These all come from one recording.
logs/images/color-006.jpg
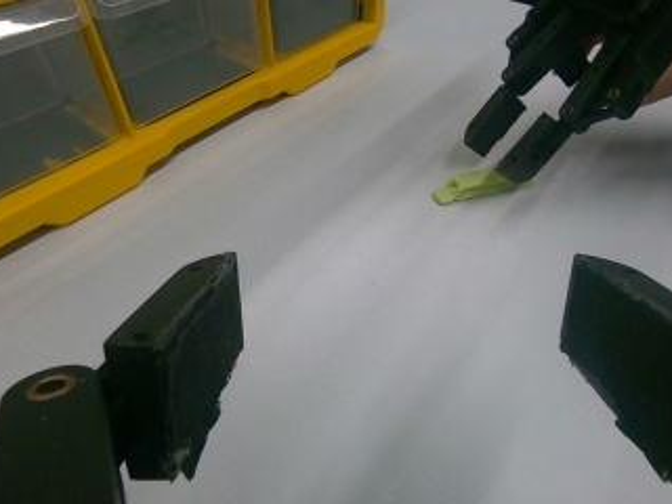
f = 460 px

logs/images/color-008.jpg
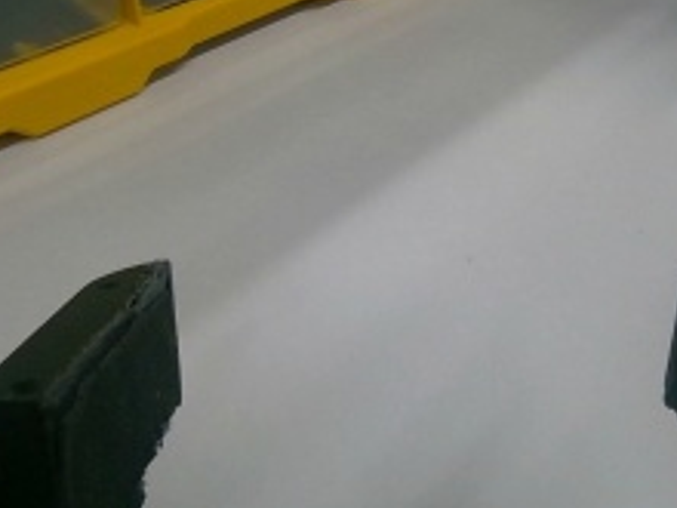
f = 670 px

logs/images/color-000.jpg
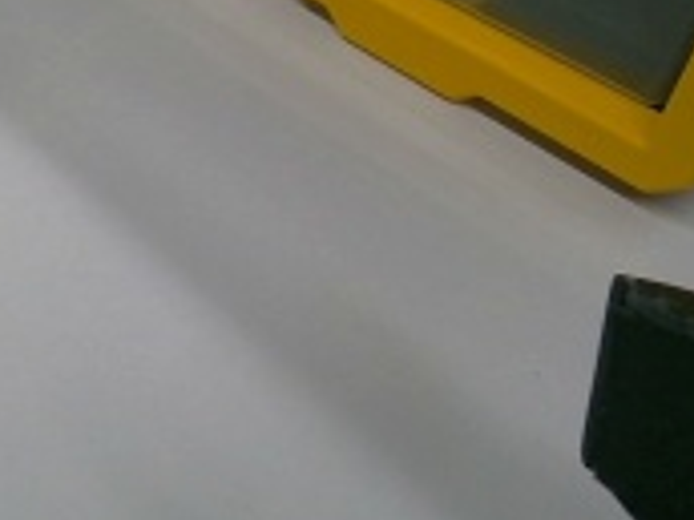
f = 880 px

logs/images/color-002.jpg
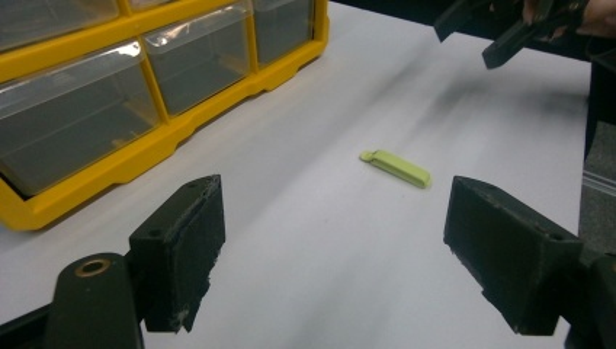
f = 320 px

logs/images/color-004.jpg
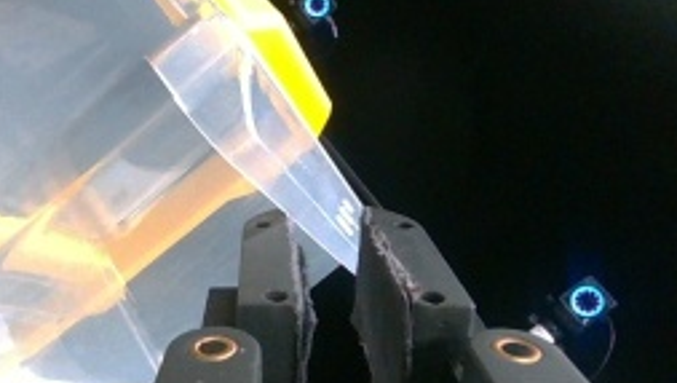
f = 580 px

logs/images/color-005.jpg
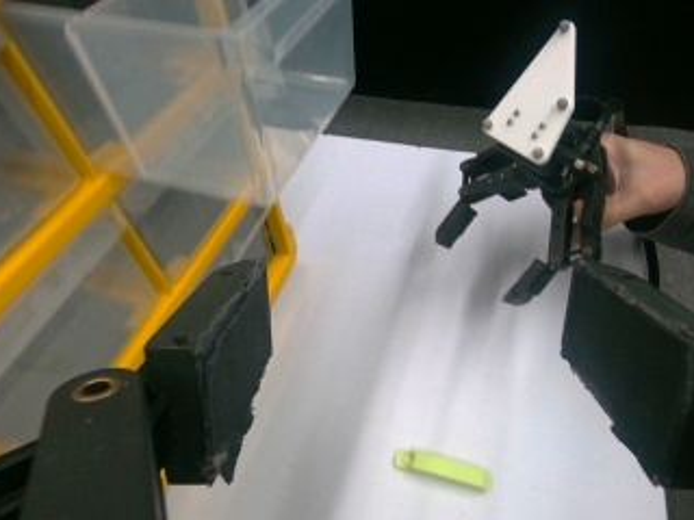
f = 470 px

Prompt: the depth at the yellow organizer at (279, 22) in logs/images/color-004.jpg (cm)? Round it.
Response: roughly 16 centimetres

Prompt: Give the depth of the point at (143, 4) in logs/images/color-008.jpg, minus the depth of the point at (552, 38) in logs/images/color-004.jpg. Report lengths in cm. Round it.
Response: -101 centimetres

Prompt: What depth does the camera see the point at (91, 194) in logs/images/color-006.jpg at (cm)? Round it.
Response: roughly 27 centimetres

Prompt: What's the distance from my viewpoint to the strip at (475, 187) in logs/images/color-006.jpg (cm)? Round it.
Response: roughly 28 centimetres

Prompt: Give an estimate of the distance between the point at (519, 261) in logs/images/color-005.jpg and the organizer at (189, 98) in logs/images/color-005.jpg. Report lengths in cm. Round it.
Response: roughly 36 centimetres

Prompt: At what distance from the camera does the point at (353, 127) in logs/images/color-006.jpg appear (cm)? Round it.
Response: roughly 34 centimetres

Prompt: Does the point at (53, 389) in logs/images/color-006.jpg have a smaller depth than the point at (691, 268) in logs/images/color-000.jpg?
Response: yes

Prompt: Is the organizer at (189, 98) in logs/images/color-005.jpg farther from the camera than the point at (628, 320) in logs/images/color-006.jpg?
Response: yes

